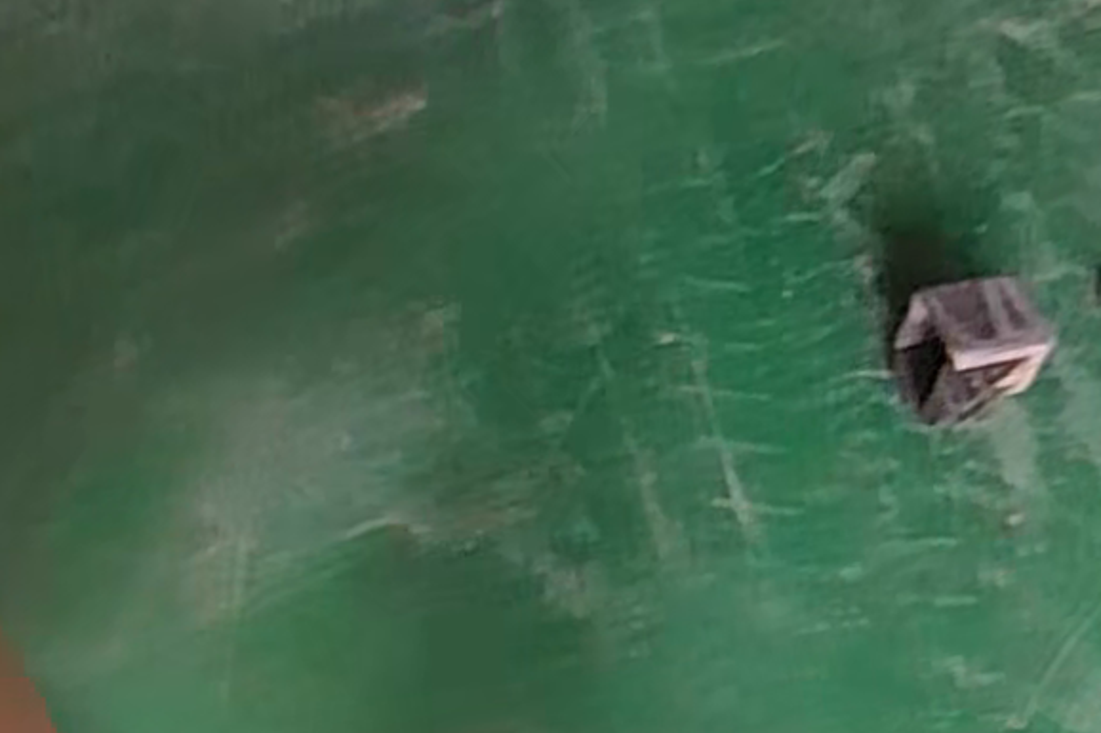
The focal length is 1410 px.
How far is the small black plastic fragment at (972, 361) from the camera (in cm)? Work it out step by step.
Opposite edges: (889, 349), (1053, 349)
Physical size ≈ 6.4 cm
Size in the image = 1053 - 889 = 164 px
Distance from the camera = focal length * physical size / size in the image = 1410 * 6.4 / 164 = 55.0 cm
